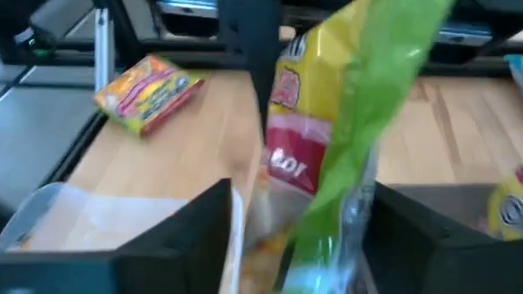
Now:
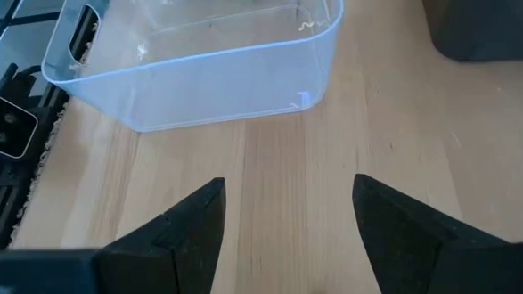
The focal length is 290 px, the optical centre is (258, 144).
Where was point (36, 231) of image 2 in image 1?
out of view
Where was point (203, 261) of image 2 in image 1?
on the gripper
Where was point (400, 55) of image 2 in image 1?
out of view
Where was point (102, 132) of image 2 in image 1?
out of view
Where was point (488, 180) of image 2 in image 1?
out of view
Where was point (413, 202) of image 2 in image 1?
on the gripper
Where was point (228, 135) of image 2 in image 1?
out of view
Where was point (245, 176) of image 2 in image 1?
out of view
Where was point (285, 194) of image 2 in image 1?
out of view
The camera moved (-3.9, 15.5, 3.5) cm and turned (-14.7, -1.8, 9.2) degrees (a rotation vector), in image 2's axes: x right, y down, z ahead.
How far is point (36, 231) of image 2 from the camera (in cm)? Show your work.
Match in image 1: out of view, so can't triangulate
Depth by eye ≈ 22.9 cm
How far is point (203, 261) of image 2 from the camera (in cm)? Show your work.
Match in image 1: it moves with the camera, so can't triangulate
Depth by eye ≈ 7.9 cm
